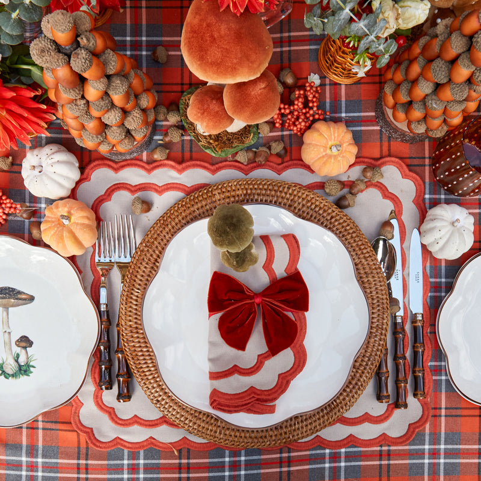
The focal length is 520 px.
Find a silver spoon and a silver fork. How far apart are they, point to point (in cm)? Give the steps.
Silver spoon: at (388, 270), depth ≈ 65.1 cm
Silver fork: at (122, 266), depth ≈ 64.7 cm
Difference across the image ≈ 33.1 cm
Depth difference = 65.1 - 64.7 = 0.4 cm
Straight-line distance = √(difference across the image² + depth difference²) = √(33.1² + 0.4²) = 33.1 cm
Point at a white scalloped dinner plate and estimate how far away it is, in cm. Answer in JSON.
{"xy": [191, 316], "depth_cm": 64.2}
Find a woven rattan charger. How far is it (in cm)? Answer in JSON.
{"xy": [151, 265], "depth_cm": 63.5}
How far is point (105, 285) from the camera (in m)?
0.65
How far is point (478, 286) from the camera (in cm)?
66.4
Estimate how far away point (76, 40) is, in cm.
48.8
